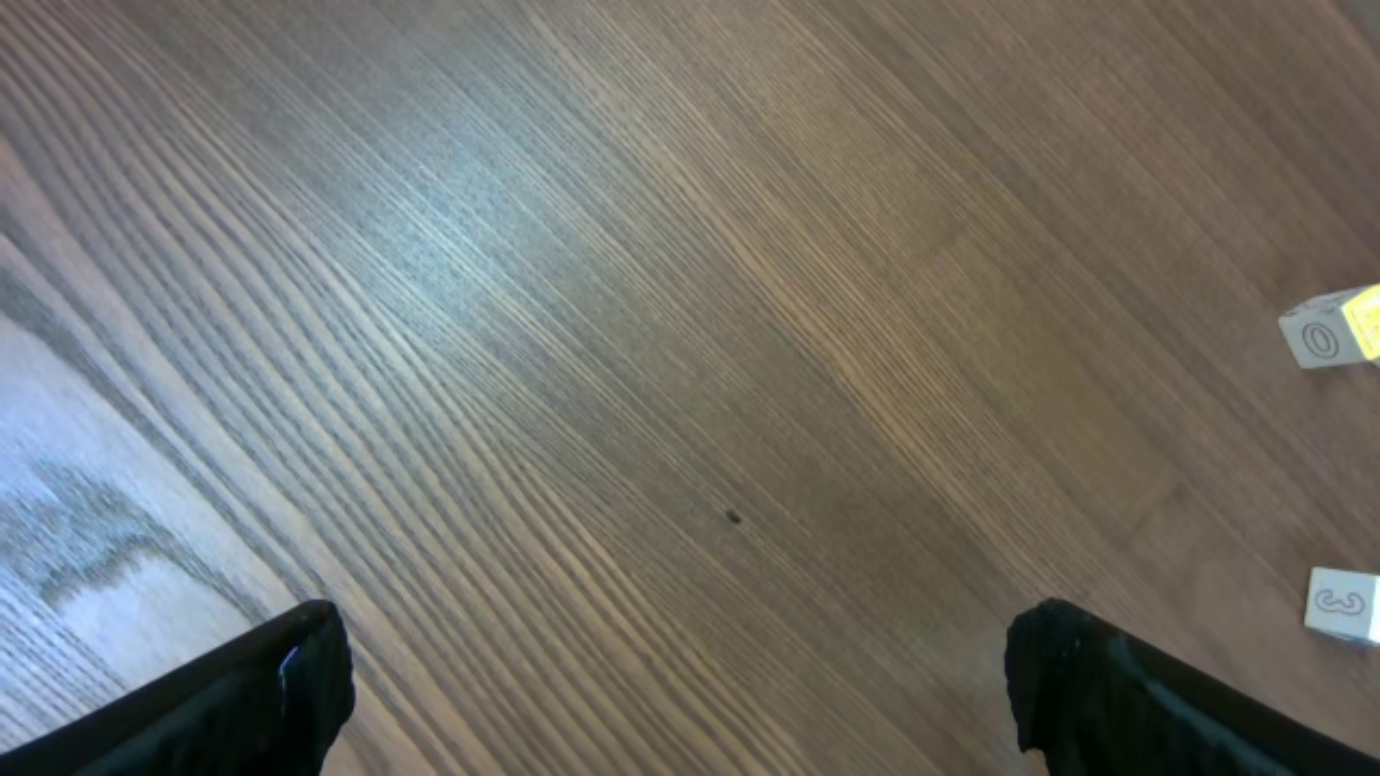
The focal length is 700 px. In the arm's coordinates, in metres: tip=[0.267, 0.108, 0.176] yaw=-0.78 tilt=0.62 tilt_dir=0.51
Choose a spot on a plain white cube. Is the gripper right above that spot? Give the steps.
Plain white cube: at (1340, 615)
Spot straight below the gripper: (594, 535)
Gap right in the picture ≈ 0.355 m
Gap up in the picture ≈ -0.037 m
Picture right, in the arm's axes = (cos(yaw), sin(yaw)) = (cos(-0.78), sin(-0.78)) = (0.711, -0.703)
Picture up, in the arm's axes = (-sin(yaw), cos(yaw)) = (0.703, 0.711)
Move = gap right * picture right + gap up * picture up = 0.355 * (0.711, -0.703) + (-0.037) * (0.703, 0.711) = (0.226, -0.276) m
Target = tip + move = (0.267, 0.108) + (0.226, -0.276) = (0.493, -0.168) m
Distance to move = sqrt(0.226^2 + (-0.276)^2) = 0.357 m
Lined up (within 0.02 m)? 0.357 >= 0.02, so no
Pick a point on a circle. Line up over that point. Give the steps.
Circle: at (1320, 341)
Spot straight below the gripper: (594, 535)
Gap right in the picture ≈ 0.358 m
Gap up in the picture ≈ 0.096 m
Picture right, in the arm's axes = (cos(yaw), sin(yaw)) = (cos(-0.78), sin(-0.78)) = (0.711, -0.703)
Picture up, in the arm's axes = (-sin(yaw), cos(yaw)) = (0.703, 0.711)
Move = gap right * picture right + gap up * picture up = 0.358 * (0.711, -0.703) + 0.096 * (0.703, 0.711) = (0.322, -0.183) m
Target = tip + move = (0.267, 0.108) + (0.322, -0.183) = (0.589, -0.075) m
Distance to move = sqrt(0.322^2 + (-0.183)^2) = 0.370 m
Already lined up (within 0.02 m)? 0.370 >= 0.02, so no
